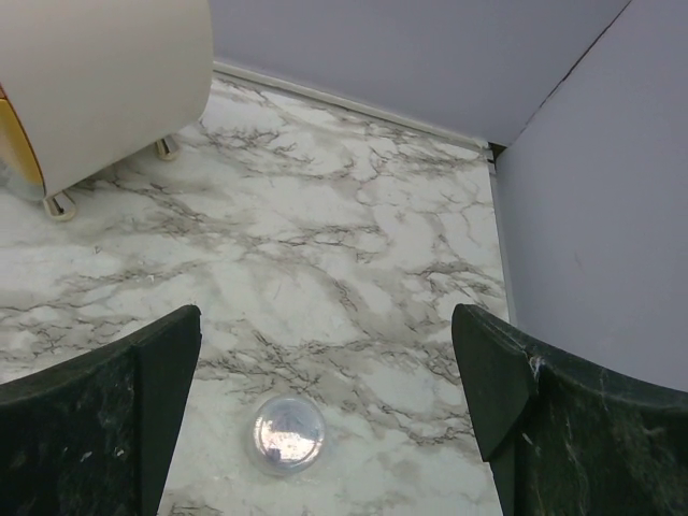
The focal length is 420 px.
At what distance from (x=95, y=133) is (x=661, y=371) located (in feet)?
1.666

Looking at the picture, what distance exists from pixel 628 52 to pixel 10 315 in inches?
26.75

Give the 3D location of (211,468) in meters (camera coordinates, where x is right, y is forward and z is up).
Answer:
(-0.111, 0.344, -0.171)

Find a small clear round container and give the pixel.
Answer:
(288, 435)

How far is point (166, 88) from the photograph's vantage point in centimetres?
34.7

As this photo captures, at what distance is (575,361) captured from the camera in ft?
0.301

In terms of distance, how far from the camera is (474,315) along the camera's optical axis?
0.128 m

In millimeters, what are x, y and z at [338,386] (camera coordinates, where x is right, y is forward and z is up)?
(-8, 408, -122)

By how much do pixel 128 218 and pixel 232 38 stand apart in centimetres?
29.6

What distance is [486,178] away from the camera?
0.621 metres

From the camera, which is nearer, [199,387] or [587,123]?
[199,387]

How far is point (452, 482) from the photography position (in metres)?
0.395

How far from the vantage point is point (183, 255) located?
426 mm

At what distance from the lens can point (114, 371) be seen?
91mm

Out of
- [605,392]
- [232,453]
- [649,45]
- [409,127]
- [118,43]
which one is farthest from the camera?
[409,127]

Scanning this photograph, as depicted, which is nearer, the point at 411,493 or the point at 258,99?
the point at 411,493

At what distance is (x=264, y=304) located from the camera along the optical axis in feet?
1.400

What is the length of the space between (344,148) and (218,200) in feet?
0.618
